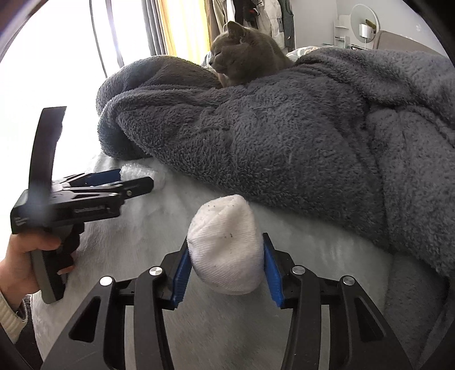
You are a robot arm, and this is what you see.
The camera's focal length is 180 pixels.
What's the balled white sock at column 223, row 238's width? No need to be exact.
4 cm
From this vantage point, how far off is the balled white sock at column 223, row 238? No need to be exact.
10 cm
